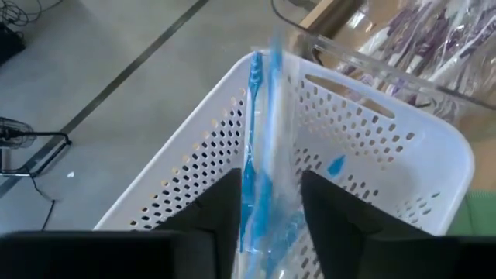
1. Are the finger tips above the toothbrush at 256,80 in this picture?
No.
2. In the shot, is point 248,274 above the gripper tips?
No.
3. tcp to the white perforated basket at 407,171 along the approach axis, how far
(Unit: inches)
2.1 inches.
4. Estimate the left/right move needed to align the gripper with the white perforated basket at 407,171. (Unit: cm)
Right: 9.6 centimeters.
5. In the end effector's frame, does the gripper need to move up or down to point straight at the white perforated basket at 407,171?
Down.
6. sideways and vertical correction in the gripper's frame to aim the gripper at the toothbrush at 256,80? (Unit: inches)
Left: 0.2 inches; up: 1.4 inches.
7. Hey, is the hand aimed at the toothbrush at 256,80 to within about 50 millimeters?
Yes.
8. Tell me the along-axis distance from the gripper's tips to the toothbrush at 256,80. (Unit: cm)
7.5 centimeters.
